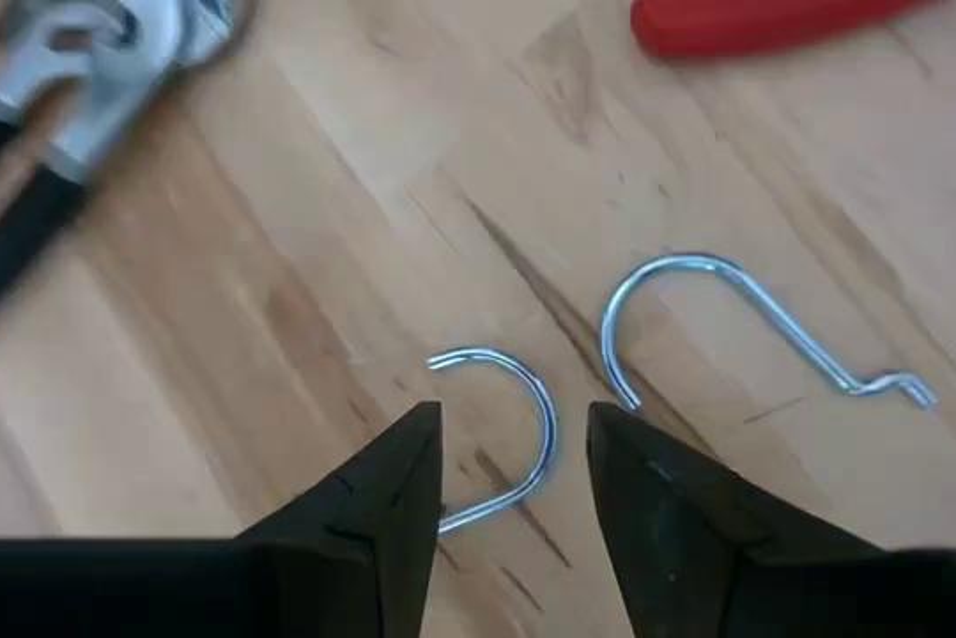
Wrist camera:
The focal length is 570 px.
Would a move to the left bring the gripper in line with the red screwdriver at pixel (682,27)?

no

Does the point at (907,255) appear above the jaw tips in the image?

yes

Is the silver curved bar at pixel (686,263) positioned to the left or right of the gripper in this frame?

right

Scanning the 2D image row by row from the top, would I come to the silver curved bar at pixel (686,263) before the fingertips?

yes

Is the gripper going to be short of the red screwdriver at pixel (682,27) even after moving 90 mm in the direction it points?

no

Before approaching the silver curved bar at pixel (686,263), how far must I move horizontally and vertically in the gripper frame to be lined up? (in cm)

4.4 cm right, 2.0 cm up

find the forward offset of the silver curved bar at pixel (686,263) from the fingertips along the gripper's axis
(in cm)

4.0 cm

